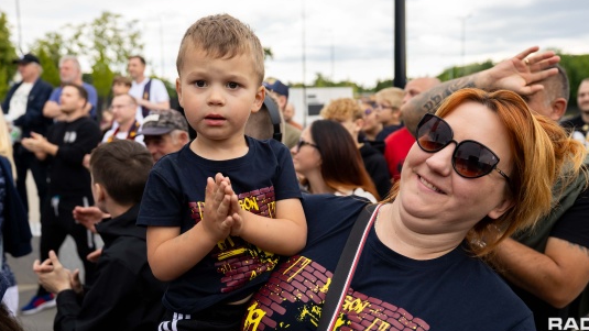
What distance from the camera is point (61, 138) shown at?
610 centimetres

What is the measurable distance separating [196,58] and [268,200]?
53cm

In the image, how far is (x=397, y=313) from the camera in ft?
5.24

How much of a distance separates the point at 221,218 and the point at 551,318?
1.83m

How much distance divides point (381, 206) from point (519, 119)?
0.58 meters

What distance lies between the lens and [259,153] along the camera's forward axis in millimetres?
1952

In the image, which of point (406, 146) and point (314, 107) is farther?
point (314, 107)

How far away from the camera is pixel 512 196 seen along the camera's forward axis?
1.80 meters

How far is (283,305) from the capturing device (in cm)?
171

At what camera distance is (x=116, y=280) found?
2504 mm

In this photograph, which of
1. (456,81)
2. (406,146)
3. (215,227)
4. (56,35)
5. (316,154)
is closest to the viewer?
(215,227)

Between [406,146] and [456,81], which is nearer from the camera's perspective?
[456,81]

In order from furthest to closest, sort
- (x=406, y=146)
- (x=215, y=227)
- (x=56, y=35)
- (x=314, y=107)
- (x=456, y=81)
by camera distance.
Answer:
(x=56, y=35) → (x=314, y=107) → (x=406, y=146) → (x=456, y=81) → (x=215, y=227)

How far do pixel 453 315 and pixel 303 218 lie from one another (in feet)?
1.97

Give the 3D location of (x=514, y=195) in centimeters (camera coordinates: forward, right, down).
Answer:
(179, 72, 10)

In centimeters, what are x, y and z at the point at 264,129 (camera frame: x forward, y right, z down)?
(315, -17, -21)

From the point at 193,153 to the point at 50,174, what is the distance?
5030 mm

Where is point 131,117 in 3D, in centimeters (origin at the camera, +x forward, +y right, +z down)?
(628, -191, -57)

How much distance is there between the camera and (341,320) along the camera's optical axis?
1.64 meters

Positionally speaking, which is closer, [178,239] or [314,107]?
[178,239]

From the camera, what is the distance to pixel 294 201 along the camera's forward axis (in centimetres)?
192

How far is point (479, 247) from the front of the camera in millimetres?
1874

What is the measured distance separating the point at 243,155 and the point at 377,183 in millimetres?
3154
